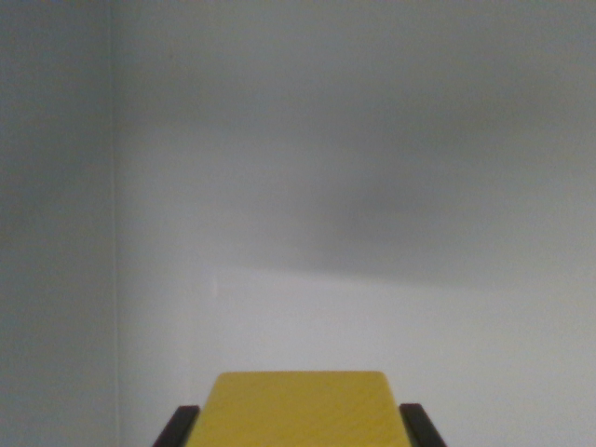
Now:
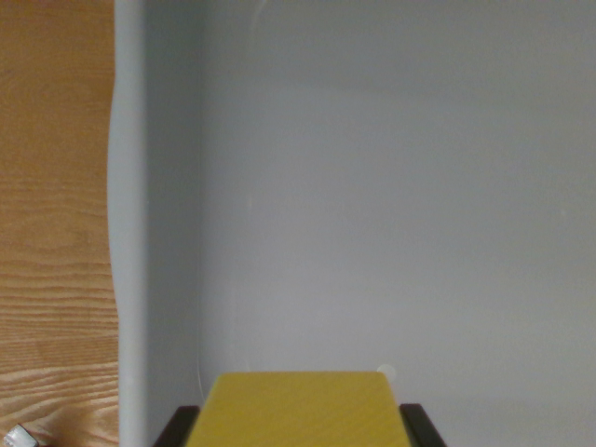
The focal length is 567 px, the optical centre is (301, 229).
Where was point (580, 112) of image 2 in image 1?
out of view
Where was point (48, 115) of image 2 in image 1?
out of view
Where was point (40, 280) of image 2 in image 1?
out of view
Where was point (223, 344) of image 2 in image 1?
out of view
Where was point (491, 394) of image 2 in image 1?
out of view
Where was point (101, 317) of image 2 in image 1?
out of view
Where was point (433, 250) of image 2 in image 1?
[542, 368]
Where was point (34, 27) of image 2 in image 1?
out of view
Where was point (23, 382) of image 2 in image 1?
out of view
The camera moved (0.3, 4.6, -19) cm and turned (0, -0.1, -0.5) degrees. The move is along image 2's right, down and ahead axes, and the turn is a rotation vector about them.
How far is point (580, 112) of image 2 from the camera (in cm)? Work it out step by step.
Match in image 1: out of view, so can't triangulate
Depth by eye ≈ 42.5 cm
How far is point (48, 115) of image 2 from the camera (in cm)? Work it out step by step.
Match in image 1: out of view, so can't triangulate
Depth by eye ≈ 43.5 cm
